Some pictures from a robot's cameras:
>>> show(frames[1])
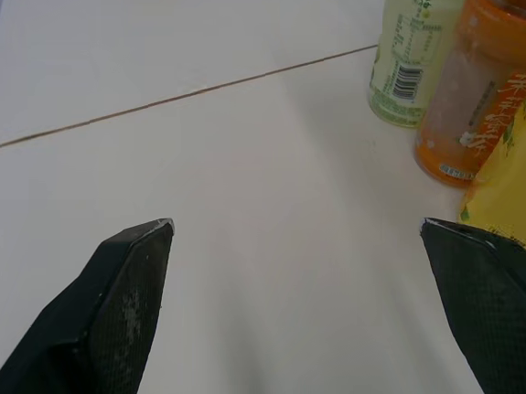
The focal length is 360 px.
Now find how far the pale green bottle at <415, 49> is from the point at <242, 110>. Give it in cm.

13.1

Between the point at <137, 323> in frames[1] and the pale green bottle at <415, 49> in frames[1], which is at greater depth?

pale green bottle at <415, 49> in frames[1]

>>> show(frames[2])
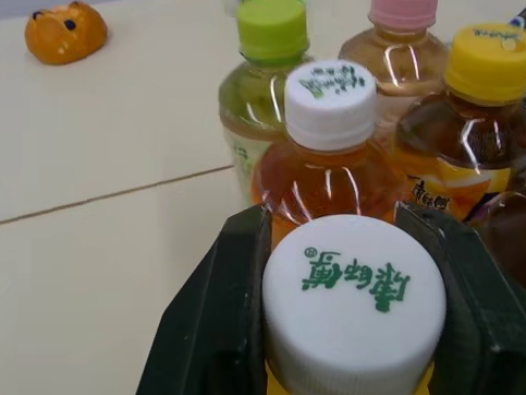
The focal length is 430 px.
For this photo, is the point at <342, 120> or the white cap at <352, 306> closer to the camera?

white cap at <352, 306>

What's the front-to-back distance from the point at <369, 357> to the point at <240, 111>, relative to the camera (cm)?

13.1

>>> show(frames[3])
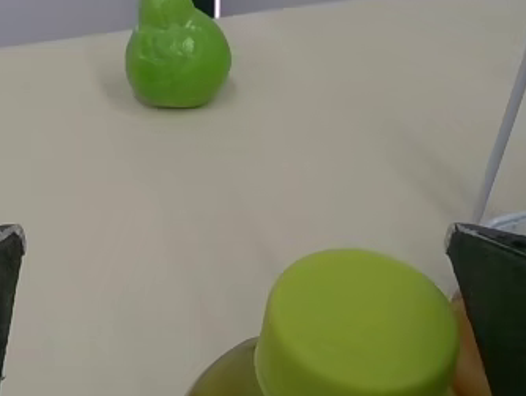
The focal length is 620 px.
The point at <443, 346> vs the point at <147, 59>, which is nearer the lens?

point at <443, 346>

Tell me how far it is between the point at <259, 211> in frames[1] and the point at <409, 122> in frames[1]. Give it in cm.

13.5

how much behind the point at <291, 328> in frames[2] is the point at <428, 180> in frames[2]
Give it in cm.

9.6

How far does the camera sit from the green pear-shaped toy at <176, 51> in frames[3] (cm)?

40.5

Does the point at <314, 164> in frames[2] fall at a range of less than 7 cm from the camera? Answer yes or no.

No.

